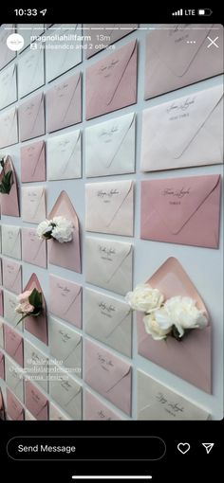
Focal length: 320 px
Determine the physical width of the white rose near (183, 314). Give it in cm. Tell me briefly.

It's about 6.8 centimeters across.

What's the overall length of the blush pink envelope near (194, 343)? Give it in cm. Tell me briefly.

20.2 centimeters, roughly.

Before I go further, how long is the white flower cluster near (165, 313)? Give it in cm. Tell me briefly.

It measures roughly 12.7 centimeters.

